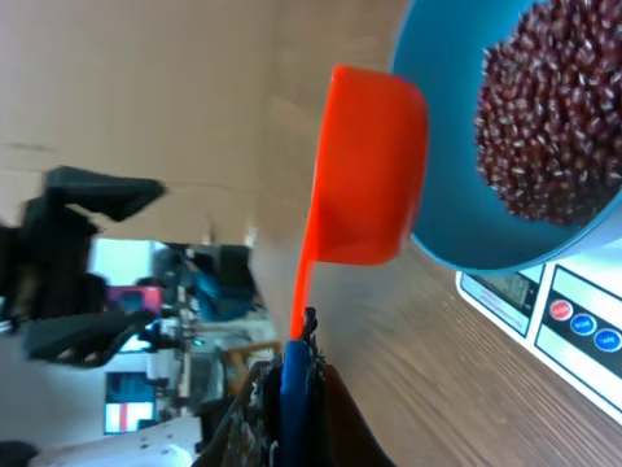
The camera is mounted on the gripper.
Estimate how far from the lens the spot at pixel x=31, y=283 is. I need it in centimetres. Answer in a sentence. The distance from the camera to the spot at pixel x=31, y=283 is 28 cm.
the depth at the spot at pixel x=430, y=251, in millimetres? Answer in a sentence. Relative to the camera, the spot at pixel x=430, y=251 sits at a depth of 211 mm.
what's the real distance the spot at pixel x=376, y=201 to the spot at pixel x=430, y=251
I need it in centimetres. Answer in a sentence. Measured point to point, the spot at pixel x=376, y=201 and the spot at pixel x=430, y=251 are 10 cm apart.
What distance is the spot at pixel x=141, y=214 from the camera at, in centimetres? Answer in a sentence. In this image, the depth of the spot at pixel x=141, y=214 is roughly 95 cm.
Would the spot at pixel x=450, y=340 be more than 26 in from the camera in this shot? No
